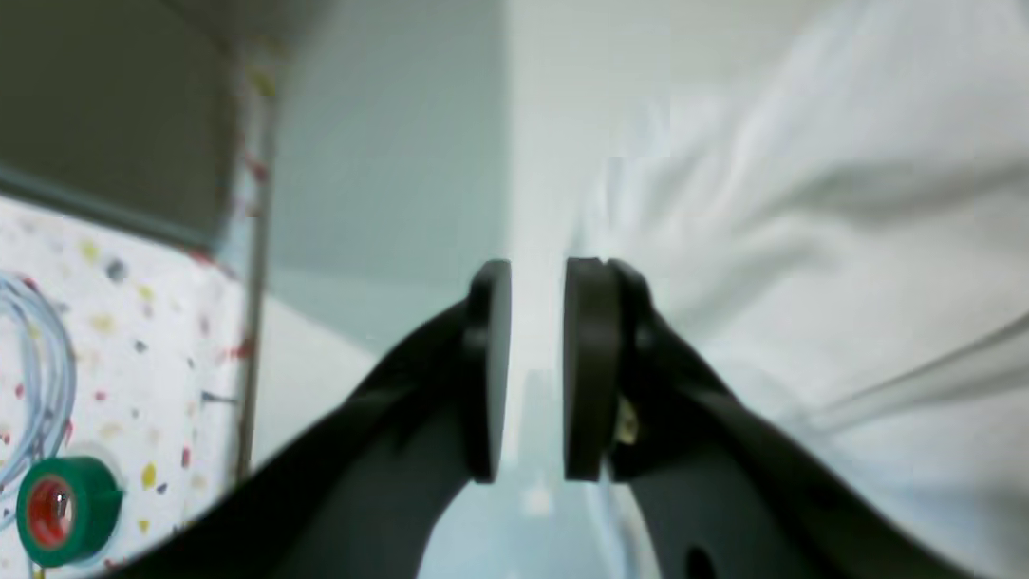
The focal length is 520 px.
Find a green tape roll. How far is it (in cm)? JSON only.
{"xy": [69, 497], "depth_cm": 25.4}
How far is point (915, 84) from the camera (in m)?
0.20
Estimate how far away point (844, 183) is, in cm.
19.9
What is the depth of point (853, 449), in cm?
18.4
